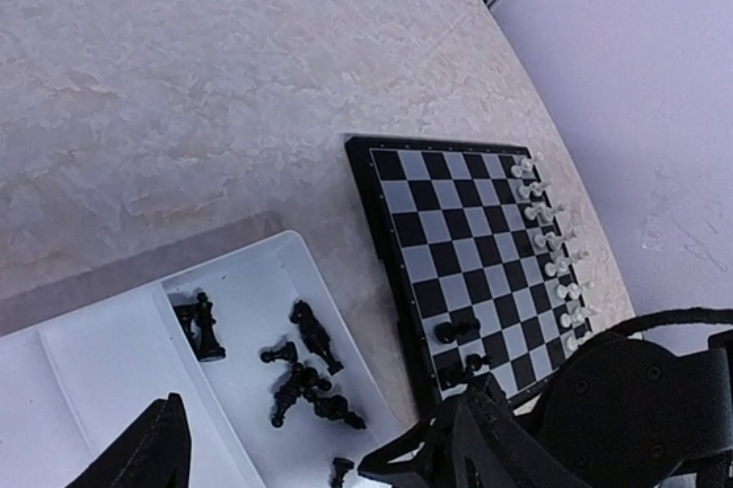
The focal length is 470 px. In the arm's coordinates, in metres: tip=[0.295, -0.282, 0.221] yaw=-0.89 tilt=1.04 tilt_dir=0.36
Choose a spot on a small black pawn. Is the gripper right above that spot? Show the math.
Small black pawn: pixel (209, 352)
Going straight down, the gripper lands at: (161, 420)
Gap right in the picture: about 0.026 m
Gap up in the picture: about 0.047 m
Picture right, in the arm's axes = (cos(yaw), sin(yaw)) = (cos(-0.89), sin(-0.89)) = (0.629, -0.777)
Picture up, in the arm's axes = (-sin(yaw), cos(yaw)) = (0.777, 0.629)
Move = gap right * picture right + gap up * picture up = 0.026 * (0.629, -0.777) + 0.047 * (0.777, 0.629) = (0.053, 0.009) m
Target = tip + move = (0.295, -0.282) + (0.053, 0.009) = (0.348, -0.273) m
Length of the move = sqrt(0.053^2 + 0.009^2) = 0.054 m
Lined up (within 0.02 m)? 0.054 >= 0.02, so no
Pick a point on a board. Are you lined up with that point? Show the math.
Board: pixel (451, 230)
Going straight down, the gripper lands at: (161, 420)
Gap right in the picture: about 0.246 m
Gap up in the picture: about 0.172 m
Picture right, in the arm's axes = (cos(yaw), sin(yaw)) = (cos(-0.89), sin(-0.89)) = (0.629, -0.777)
Picture up, in the arm's axes = (-sin(yaw), cos(yaw)) = (0.777, 0.629)
Move = gap right * picture right + gap up * picture up = 0.246 * (0.629, -0.777) + 0.172 * (0.777, 0.629) = (0.288, -0.083) m
Target = tip + move = (0.295, -0.282) + (0.288, -0.083) = (0.583, -0.365) m
Length of the move = sqrt(0.288^2 + (-0.083)^2) = 0.300 m
Lined up (within 0.02 m)? 0.300 >= 0.02, so no
